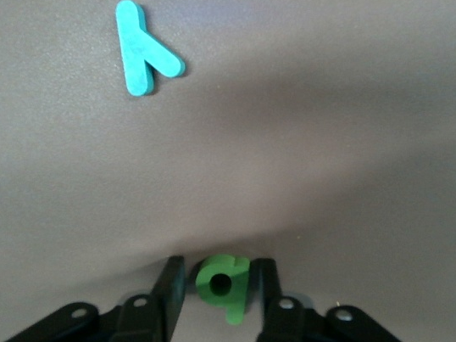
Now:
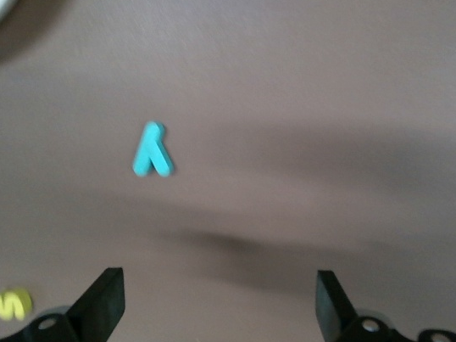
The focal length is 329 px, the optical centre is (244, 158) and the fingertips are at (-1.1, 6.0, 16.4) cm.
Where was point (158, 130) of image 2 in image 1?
[136, 12]
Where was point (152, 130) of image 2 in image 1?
[128, 14]
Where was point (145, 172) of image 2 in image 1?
[146, 86]
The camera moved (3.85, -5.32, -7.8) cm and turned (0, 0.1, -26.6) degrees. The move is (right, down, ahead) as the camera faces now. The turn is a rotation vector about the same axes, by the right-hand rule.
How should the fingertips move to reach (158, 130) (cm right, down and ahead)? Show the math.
In image 1: (136, 12)
Lens distortion: small
With the camera's turn undone = (136, 12) rotated by (0, -0.1, 26.6) degrees = (212, -21)
Shift in y = -21 - 130 = -151 px
Pixels from centre = -21 - 158 = -179 px
Depth = (focal length · move down - pixels from centre · move ahead) / shift = (329 · (-5.32) - (-179) · (-7.8)) / (-151) = (-1750.28 - 1396.2) / (-151) = -3146.48 / (-151) = 20.8 cm
Right of the camera = (x - centre x) · depth / focal length = (158 - 244) · 20.8 / 329 = -5.4 cm
Down from the camera = (y - centre y) · depth / focal length = (130 - 158) · 20.8 / 329 = -1.8 cm
From the fingertips = (right, down, depth) - fingertips = (-5.4, -1.8, 20.8) - (-1.1, 6.0, 16.4) = (-4.3, -7.8, 4.4) cm
Is that point where the fingertips would close? no
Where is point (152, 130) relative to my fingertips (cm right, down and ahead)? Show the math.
In image 1: (128, 14)
Lens distortion: small
With the camera's turn undone = (128, 14) rotated by (0, -0.1, 26.6) degrees = (204, -23)
Shift in y = -23 - 130 = -153 px
Pixels from centre = -23 - 158 = -181 px
Depth = (focal length · move down - pixels from centre · move ahead) / shift = (329 · (-5.32) - (-181) · (-7.8)) / (-153) = (-1750.28 - 1411.8) / (-153) = -3162.08 / (-153) = 20.7 cm
Right of the camera = (x - centre x) · depth / focal length = (152 - 244) · 20.7 / 329 = -5.8 cm
Down from the camera = (y - centre y) · depth / focal length = (130 - 158) · 20.7 / 329 = -1.8 cm
From the fingertips = (right, down, depth) - fingertips = (-5.8, -1.8, 20.7) - (-1.1, 6.0, 16.4) = (-4.7, -7.8, 4.3) cm
Is that point where the fingertips would close? no
